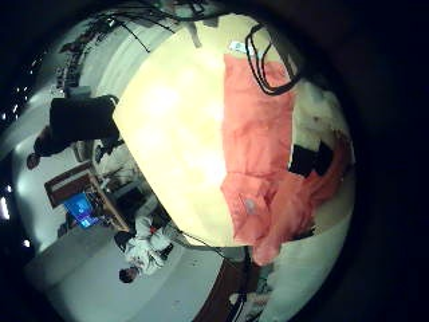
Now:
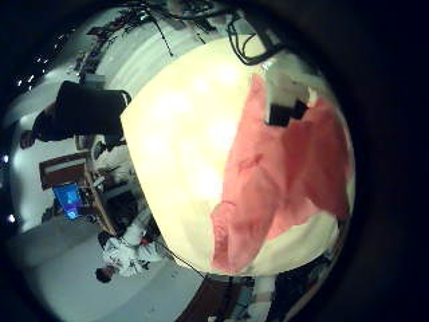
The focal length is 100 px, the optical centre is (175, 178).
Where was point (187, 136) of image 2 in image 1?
[170, 115]
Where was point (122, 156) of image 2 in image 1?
[123, 157]
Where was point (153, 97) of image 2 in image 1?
[137, 91]
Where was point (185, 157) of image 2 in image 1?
[173, 134]
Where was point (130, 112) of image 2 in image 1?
[120, 109]
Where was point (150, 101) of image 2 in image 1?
[135, 95]
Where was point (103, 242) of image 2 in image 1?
[121, 242]
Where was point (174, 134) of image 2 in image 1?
[161, 117]
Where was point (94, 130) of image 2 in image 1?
[91, 136]
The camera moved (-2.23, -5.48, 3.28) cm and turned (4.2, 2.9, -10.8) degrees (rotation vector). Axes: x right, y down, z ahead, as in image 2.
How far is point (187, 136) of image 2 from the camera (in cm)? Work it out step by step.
In image 1: (170, 115)
Lens distortion: too large to triangulate
Depth by eye: about 23.0 cm
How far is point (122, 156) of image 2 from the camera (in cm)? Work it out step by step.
In image 1: (123, 157)
Lens distortion: too large to triangulate
Depth by eye: about 176.6 cm
